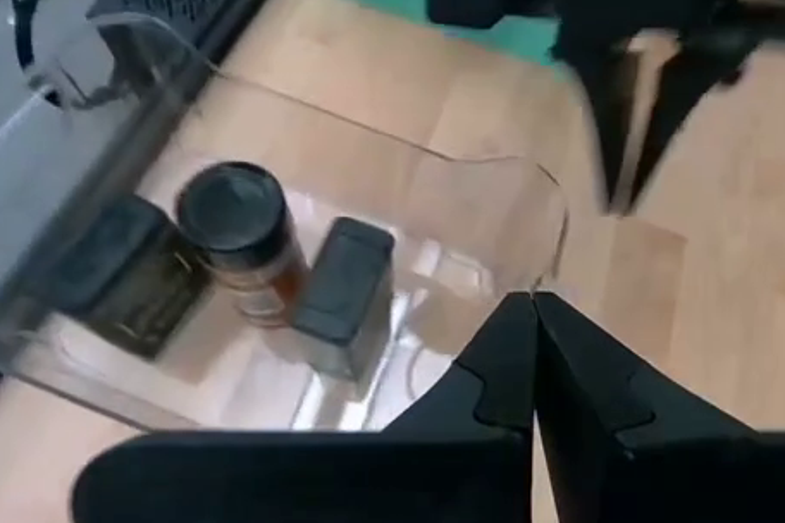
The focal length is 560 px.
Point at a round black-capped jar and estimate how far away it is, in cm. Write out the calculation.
Pixel: (236, 224)
Edges: (213, 270), (289, 214)
Apparent span = sqrt((289 - 213)^2 + (270 - 214)^2) = 94 px
Physical span ≈ 3.9 cm
Depth = focal length * physical span / apparent span = 560 * 3.9 / 94 = 23.2 cm
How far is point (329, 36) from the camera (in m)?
0.420
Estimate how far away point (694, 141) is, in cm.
42.6
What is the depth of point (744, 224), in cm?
39.9
